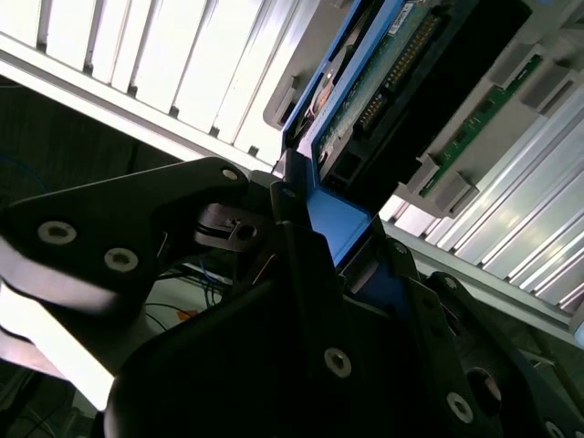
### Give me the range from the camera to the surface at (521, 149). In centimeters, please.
32.6 cm.

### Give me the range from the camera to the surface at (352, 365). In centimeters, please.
6.6 cm.

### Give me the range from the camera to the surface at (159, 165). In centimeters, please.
125.8 cm.

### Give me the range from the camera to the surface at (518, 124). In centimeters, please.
30.9 cm.

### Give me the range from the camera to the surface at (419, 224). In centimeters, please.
37.4 cm.

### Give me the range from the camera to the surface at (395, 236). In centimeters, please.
38.2 cm.

